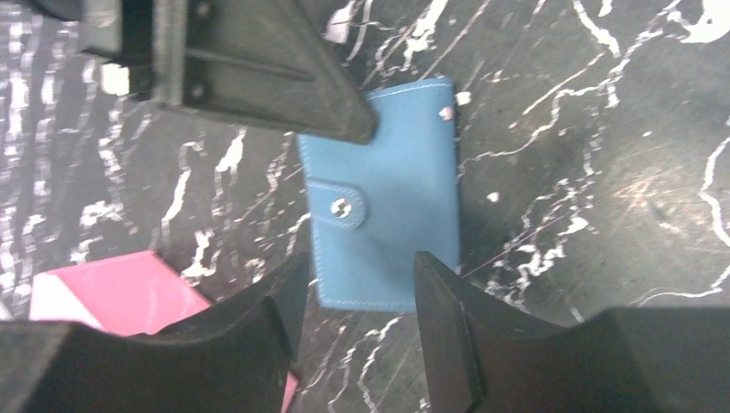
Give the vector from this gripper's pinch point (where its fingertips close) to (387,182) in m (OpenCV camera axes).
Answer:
(0.018, -0.031, 0.027)

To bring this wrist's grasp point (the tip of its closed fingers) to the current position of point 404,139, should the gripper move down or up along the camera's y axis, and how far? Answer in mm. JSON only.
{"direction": "up", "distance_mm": 50}

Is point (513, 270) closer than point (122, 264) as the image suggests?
Yes

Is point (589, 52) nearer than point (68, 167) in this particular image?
Yes

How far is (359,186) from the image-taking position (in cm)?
18.1

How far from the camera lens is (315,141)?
0.188 metres

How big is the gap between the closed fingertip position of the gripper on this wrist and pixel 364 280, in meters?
0.041

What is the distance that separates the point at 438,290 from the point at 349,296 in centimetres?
10.0

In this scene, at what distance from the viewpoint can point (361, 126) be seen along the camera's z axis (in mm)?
166

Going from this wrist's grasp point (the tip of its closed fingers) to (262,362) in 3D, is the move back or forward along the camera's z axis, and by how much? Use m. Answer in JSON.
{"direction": "back", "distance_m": 0.069}

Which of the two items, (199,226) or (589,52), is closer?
(589,52)

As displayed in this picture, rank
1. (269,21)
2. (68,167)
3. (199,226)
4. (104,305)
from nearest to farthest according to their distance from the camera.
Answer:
(269,21) → (104,305) → (199,226) → (68,167)

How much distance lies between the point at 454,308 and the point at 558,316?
0.111 m

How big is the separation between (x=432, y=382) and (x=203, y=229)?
216 millimetres

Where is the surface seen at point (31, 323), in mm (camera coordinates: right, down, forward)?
(-31, 10, 34)

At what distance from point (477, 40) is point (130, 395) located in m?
0.180

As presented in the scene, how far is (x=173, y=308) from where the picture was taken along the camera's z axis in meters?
0.258

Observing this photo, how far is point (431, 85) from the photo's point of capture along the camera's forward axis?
16.5 cm

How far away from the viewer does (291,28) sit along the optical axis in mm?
147

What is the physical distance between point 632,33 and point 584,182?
6.0cm

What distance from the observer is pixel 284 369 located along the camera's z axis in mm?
102

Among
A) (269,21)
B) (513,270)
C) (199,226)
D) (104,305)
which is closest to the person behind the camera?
(269,21)

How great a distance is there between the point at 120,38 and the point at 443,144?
0.129 metres

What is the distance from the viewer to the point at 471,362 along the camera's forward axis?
0.226ft

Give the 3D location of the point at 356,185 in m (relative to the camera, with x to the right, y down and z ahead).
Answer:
(-0.004, -0.012, 0.182)

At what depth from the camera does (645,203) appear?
0.149 m

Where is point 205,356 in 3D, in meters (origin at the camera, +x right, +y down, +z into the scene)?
(-0.023, 0.021, 0.053)
